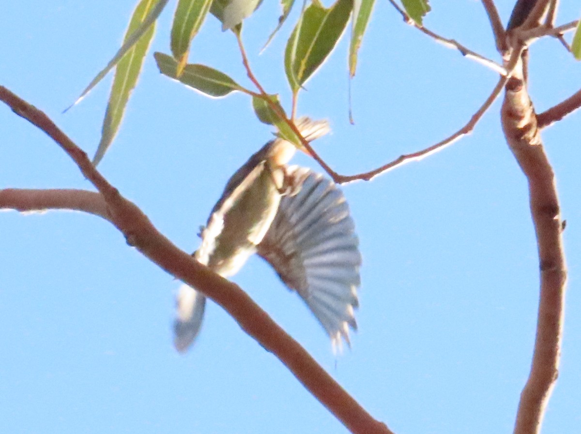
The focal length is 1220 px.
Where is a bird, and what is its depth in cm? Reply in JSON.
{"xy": [282, 237], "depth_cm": 63.5}
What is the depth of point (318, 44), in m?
0.410
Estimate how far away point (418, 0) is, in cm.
39.0
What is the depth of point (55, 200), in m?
0.380
